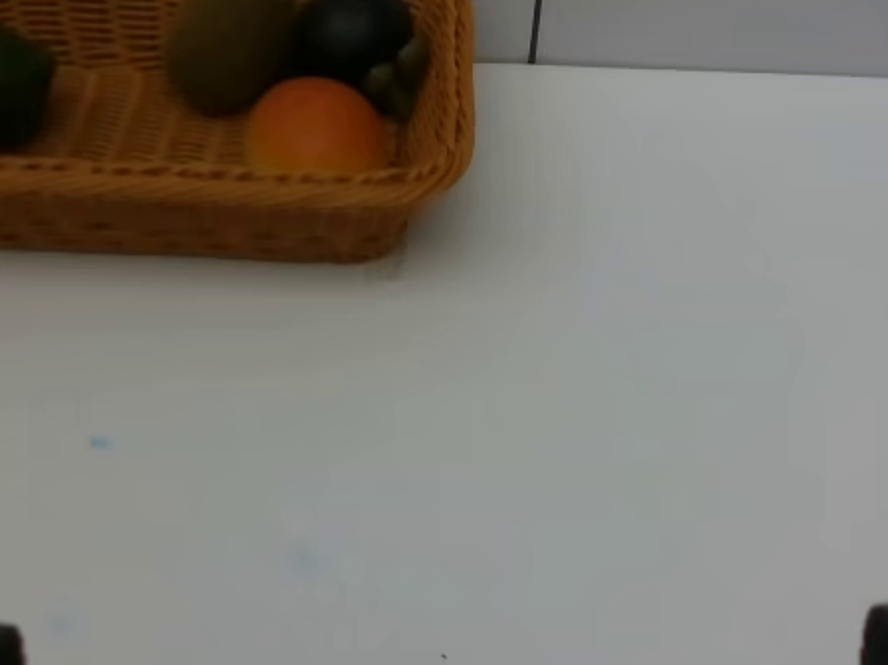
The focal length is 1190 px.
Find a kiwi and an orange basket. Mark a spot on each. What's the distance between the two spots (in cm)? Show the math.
Kiwi: pixel (230, 38), depth: about 65.4 cm
Orange basket: pixel (127, 171), depth: about 54.9 cm
Gap in the image plane: about 9.6 cm
Depth gap = 65.4 - 54.9 = 10.5 cm
Distance = sqrt(gap in the image plane^2 + depth gap^2) = sqrt(9.6^2 + 10.5^2) = 14.2 cm
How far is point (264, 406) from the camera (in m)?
0.541
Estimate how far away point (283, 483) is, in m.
0.512
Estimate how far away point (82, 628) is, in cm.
46.2
